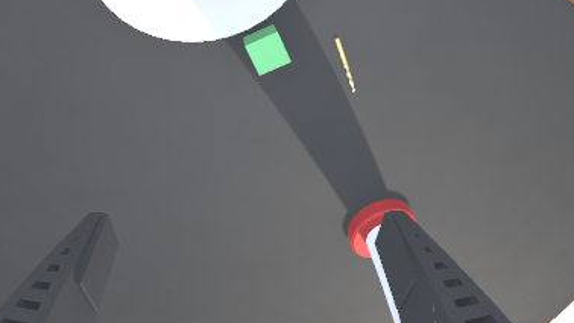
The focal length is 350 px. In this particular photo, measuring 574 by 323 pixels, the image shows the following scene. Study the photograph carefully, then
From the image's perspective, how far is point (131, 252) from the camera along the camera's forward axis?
405 mm

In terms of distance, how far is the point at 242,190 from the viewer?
1.221 ft

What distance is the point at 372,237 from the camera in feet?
1.328

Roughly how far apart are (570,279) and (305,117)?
981mm

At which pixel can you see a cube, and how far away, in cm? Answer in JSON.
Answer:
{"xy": [266, 49], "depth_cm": 26.1}

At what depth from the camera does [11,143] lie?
28.9cm

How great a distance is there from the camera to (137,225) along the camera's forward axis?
380 millimetres

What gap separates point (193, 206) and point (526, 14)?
431 mm

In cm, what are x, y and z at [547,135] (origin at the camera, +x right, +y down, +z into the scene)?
(37.0, -4.0, 39.8)

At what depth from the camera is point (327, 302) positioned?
53.1cm

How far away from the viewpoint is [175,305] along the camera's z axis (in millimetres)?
485

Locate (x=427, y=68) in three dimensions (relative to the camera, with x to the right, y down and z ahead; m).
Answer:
(0.141, -0.092, 0.320)

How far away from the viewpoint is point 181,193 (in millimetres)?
362
